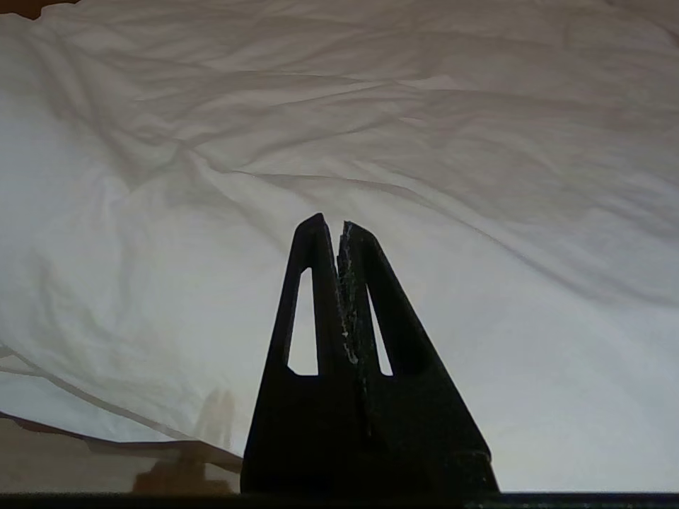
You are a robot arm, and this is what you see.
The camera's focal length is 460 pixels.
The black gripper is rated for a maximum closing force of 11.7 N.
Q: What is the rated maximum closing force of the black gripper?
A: The black gripper is rated for a maximum closing force of 11.7 N.
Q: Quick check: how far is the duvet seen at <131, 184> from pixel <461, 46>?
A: 64.2 centimetres
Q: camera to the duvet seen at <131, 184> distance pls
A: 42.3 centimetres
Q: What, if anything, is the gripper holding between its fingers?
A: Nothing
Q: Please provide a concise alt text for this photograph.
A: A black two-fingered gripper points towards a wrinkled expanse of white bedding.
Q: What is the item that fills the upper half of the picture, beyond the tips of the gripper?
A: A wrinkled white bed covering
